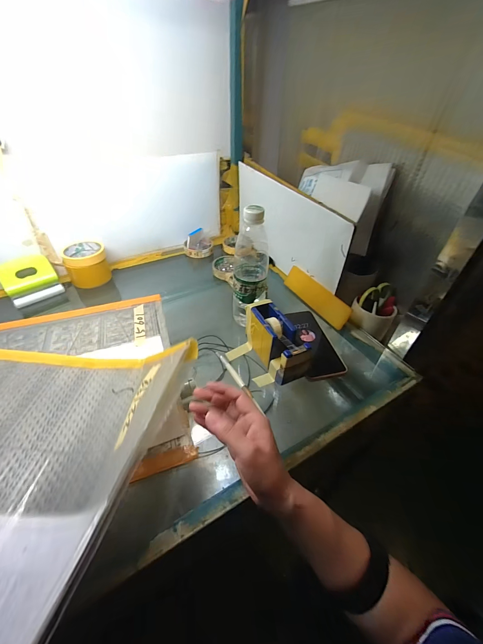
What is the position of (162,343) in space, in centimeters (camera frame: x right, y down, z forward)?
(-15.0, 4.0, 51.1)

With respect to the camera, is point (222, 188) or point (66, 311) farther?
point (222, 188)

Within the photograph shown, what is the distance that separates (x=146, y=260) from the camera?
0.773 metres

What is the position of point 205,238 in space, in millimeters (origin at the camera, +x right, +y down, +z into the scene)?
(-105, -242, 783)

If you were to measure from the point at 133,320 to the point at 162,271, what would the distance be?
350 millimetres

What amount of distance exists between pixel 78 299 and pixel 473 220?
786 mm

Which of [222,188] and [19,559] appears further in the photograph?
[222,188]

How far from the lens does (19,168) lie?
667 millimetres

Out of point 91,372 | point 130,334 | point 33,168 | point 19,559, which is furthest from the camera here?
point 33,168

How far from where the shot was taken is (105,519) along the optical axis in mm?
223

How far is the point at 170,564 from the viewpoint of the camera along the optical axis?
0.442 metres

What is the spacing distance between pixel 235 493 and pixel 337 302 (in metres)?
0.388

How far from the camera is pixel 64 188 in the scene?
74.2cm

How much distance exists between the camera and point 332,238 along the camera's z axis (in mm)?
516

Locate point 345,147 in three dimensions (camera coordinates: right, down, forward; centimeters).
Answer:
(23.9, -39.8, 62.0)

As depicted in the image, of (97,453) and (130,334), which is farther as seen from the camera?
(130,334)

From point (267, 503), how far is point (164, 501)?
0.605 ft

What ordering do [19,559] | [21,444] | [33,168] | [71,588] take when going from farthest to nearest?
[33,168]
[21,444]
[19,559]
[71,588]

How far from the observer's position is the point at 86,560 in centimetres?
20.4

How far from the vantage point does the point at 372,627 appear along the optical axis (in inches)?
10.77

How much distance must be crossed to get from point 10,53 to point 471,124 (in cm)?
88.2

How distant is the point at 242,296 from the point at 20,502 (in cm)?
40.6

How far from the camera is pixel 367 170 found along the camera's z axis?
0.550m
